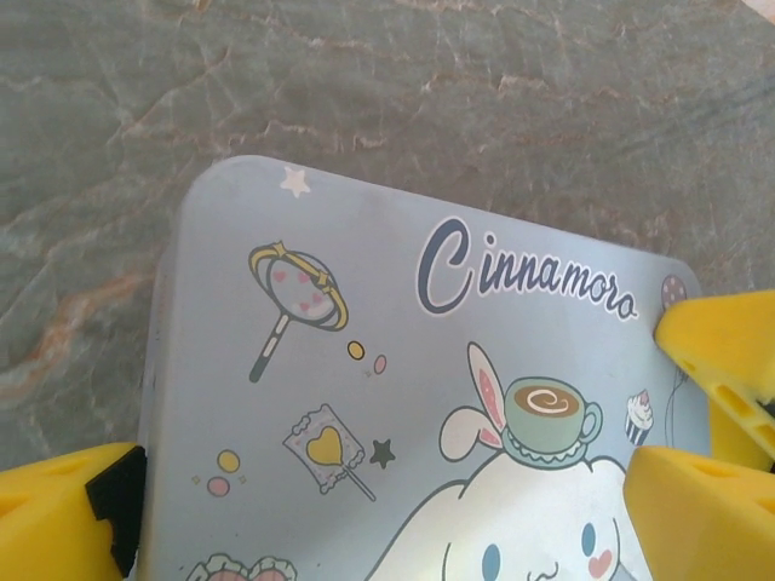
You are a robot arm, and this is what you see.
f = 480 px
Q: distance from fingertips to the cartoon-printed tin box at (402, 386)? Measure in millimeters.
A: 16 millimeters
